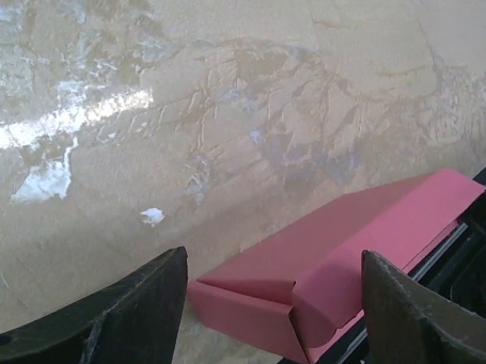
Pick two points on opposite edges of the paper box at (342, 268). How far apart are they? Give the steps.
Physical size ≈ 14.6 cm
Endpoints: (231, 335), (482, 186)
Size in pixels = √((482 − 231)² + (335 − 186)²) = 292 px
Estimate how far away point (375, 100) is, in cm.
31.9
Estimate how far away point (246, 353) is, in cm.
22.2
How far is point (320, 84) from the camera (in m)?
0.283
